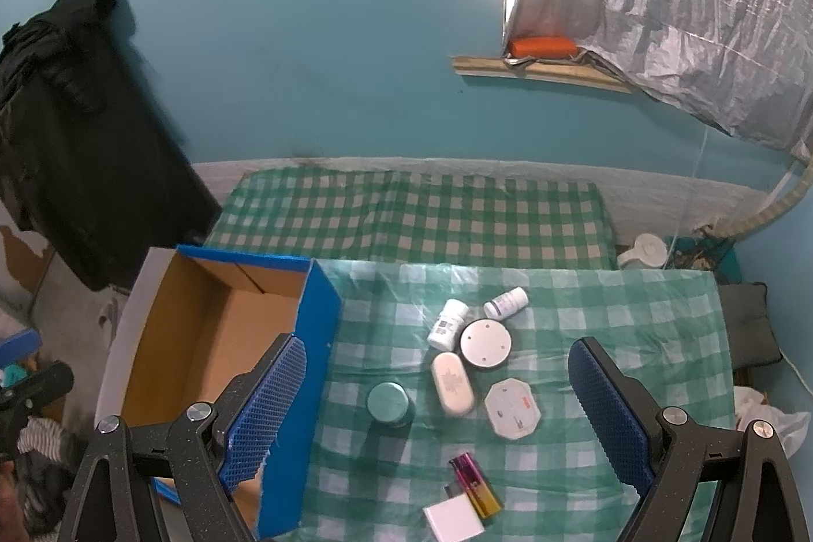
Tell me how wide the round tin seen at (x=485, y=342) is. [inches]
2.3 in.
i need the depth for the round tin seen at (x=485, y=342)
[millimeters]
388 mm.
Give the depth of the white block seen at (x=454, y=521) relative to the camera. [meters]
0.280 m.
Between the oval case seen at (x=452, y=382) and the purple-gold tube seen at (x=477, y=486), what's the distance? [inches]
4.8 in.
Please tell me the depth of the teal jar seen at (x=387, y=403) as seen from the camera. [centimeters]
32.4 cm.
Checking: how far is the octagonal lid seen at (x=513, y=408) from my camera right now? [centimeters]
34.9 cm.
